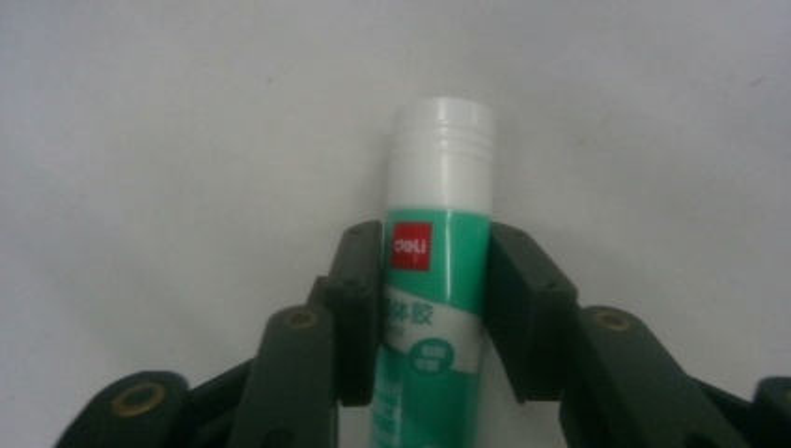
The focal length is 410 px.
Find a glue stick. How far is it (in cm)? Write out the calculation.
Position in the image: (437, 219)
Endpoints: (385, 271), (484, 277)
Size in pixels = sqrt((484 - 385)^2 + (277 - 271)^2) = 99 px
Physical size: about 2.0 cm
Depth = focal length * physical size / size in pixels = 410 * 2.0 / 99 = 8.3 cm
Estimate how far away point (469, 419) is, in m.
0.081
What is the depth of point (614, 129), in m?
0.112
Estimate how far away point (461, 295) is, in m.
0.080
